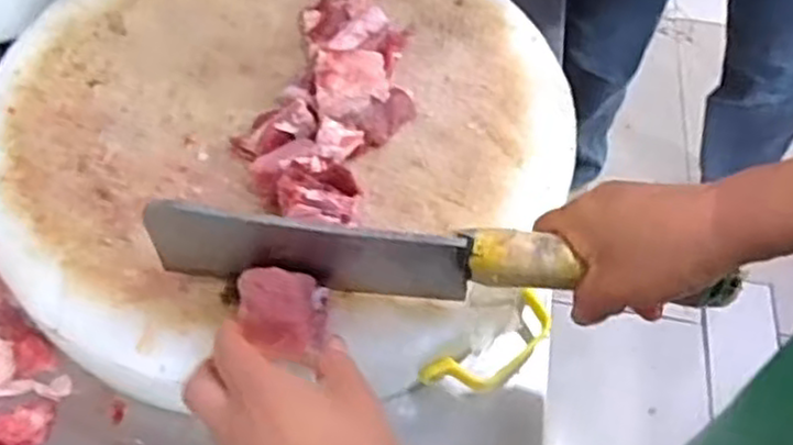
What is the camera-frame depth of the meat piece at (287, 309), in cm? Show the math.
Opposite edges: (281, 269), (281, 360)
Physical size across the view ≈ 5.7 cm
Apparent size = 360 − 269 = 91 px
Focal length ≈ 790 px
Depth = focal length × physical size ÷ apparent size = 790 × 5.7 ÷ 91 = 49.5 cm
